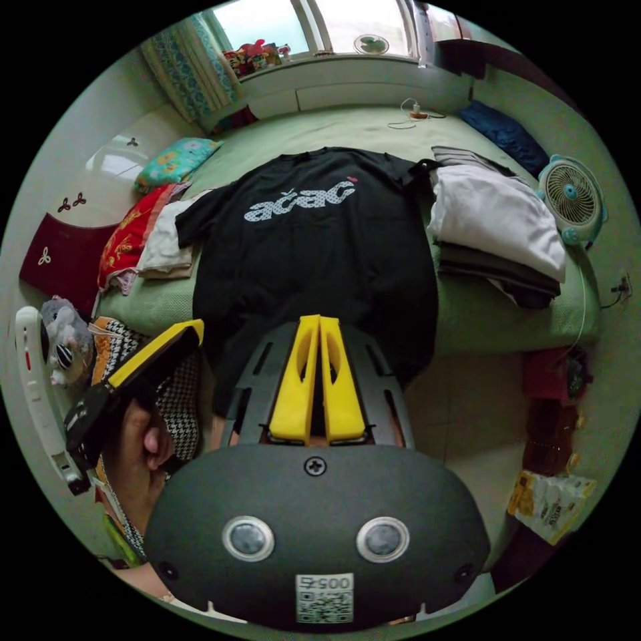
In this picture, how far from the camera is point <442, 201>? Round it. Approx. 8 in
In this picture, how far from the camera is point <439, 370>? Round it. Approx. 25 in
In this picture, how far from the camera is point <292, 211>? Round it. Approx. 15 in
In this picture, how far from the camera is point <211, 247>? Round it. Approx. 16 in
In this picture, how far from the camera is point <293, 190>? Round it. Approx. 16 in
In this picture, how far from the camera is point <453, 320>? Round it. Approx. 11 in
